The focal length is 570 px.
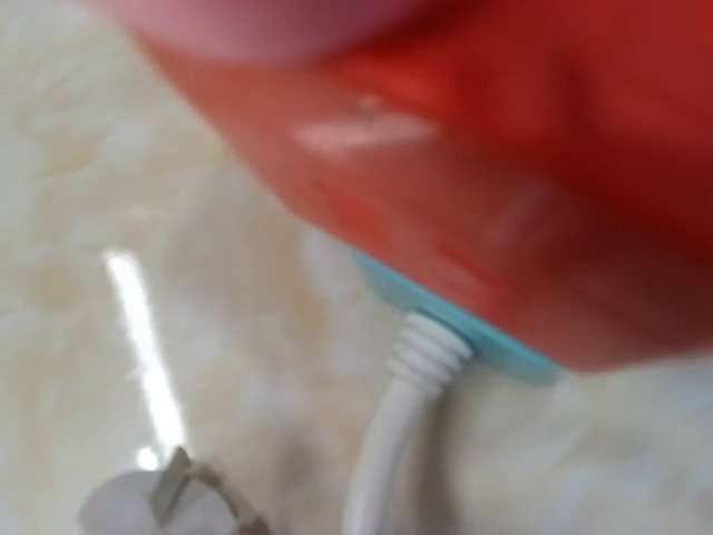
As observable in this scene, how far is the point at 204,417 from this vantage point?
12.0cm

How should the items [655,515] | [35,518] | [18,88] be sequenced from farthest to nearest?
[18,88], [35,518], [655,515]

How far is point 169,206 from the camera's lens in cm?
13.2

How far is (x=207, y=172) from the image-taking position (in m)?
0.132

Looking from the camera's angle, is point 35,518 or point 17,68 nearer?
point 35,518

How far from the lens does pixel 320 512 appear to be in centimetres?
11.1

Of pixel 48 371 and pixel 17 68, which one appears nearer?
pixel 48 371

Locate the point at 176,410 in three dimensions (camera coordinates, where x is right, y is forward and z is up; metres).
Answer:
(-0.039, 0.121, -0.032)

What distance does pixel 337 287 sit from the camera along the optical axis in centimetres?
12.1

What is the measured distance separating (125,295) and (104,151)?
40 mm

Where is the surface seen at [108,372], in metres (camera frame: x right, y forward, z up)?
(-0.057, 0.126, -0.024)

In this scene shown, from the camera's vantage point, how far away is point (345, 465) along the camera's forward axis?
11.3 centimetres

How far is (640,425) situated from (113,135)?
0.141 m

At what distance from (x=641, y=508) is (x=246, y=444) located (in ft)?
0.270

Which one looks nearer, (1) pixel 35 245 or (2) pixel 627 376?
(2) pixel 627 376

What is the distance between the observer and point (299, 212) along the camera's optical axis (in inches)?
4.95

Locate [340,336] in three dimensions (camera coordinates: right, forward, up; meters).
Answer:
(-0.002, 0.119, -0.014)

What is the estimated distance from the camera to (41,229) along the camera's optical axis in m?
0.137

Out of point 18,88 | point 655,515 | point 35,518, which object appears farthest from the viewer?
point 18,88

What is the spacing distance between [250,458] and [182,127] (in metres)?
0.081

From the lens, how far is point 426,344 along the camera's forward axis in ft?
0.318
